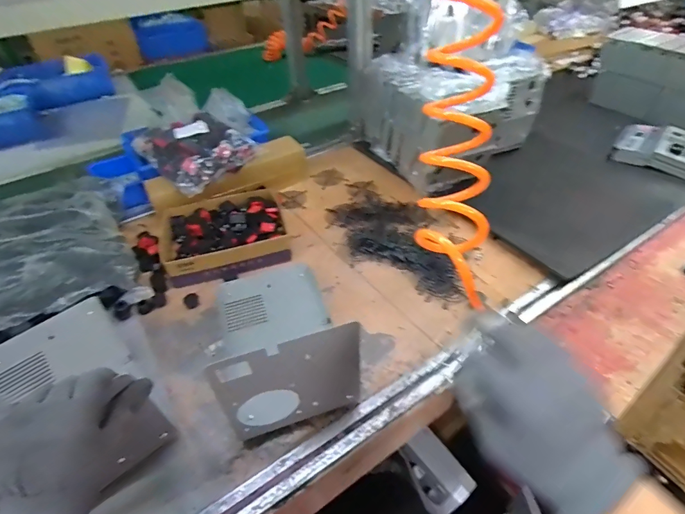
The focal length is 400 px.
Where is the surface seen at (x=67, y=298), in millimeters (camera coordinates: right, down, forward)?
(-407, 62, 604)

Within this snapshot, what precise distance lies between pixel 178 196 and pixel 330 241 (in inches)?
11.62

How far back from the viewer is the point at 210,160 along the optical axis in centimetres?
76.7

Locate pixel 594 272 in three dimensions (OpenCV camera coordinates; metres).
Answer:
(0.427, 0.026, 0.664)

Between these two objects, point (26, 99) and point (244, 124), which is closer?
point (244, 124)

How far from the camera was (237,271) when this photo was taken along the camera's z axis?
0.706 metres

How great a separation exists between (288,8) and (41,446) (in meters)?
1.182

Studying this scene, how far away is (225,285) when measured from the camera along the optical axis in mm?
675

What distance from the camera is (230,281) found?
68.2 centimetres

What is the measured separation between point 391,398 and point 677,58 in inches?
41.25

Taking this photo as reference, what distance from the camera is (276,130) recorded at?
1.255m

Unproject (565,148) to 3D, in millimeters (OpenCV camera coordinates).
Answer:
(540, -263, 951)

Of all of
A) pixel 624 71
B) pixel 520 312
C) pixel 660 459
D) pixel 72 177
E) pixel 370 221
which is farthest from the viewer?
pixel 624 71

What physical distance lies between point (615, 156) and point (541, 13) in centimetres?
96.6

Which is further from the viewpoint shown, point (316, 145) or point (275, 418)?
point (316, 145)

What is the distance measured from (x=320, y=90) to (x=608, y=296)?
40.61 inches

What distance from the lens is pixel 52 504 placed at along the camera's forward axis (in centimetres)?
30.4

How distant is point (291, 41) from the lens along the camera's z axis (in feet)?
4.076

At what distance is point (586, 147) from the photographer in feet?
3.112

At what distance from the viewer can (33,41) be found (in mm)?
1243

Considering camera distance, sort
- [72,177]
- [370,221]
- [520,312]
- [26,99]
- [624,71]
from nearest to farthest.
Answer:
1. [520,312]
2. [370,221]
3. [72,177]
4. [624,71]
5. [26,99]

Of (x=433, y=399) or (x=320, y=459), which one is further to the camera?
(x=433, y=399)
